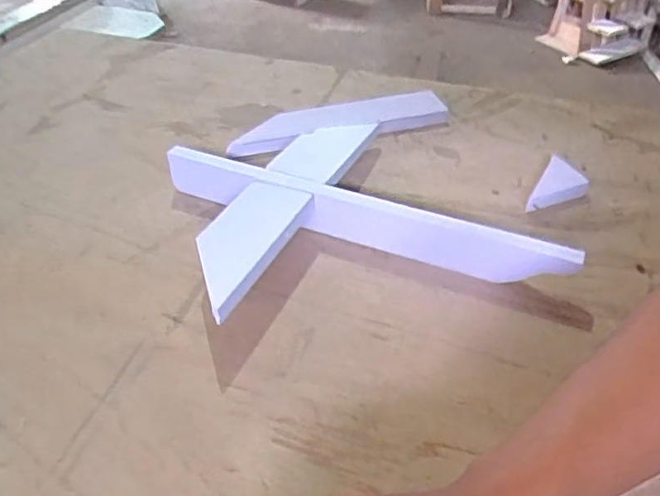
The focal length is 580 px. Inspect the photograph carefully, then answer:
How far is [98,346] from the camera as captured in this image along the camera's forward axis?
0.496 metres

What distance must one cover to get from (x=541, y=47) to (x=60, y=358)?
2.629m

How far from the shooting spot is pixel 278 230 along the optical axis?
55.0 centimetres

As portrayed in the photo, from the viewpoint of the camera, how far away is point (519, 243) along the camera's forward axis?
0.532m

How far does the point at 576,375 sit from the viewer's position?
360 millimetres

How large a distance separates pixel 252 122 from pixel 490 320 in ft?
1.484

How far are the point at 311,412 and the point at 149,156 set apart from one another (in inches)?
17.12

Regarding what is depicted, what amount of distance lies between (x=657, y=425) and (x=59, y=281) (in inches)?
20.24

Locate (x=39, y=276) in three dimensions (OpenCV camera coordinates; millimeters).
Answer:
(-291, 29, 566)

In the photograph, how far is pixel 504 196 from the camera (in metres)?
0.662

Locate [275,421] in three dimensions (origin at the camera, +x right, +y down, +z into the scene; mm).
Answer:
(-43, 136, 448)

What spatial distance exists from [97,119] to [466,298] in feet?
1.887

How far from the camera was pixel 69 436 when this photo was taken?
43.3 centimetres

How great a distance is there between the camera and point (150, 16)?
110.1cm

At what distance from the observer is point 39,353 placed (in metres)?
0.493

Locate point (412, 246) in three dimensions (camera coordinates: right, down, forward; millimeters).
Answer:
(82, -1, 581)

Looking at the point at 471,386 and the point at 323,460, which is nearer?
the point at 323,460

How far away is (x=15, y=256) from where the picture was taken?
0.585m

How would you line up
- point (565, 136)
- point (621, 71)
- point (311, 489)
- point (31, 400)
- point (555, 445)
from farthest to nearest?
1. point (621, 71)
2. point (565, 136)
3. point (31, 400)
4. point (311, 489)
5. point (555, 445)

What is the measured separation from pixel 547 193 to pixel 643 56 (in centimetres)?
219.5

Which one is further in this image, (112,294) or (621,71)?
(621,71)

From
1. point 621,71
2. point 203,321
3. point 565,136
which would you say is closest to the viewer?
point 203,321
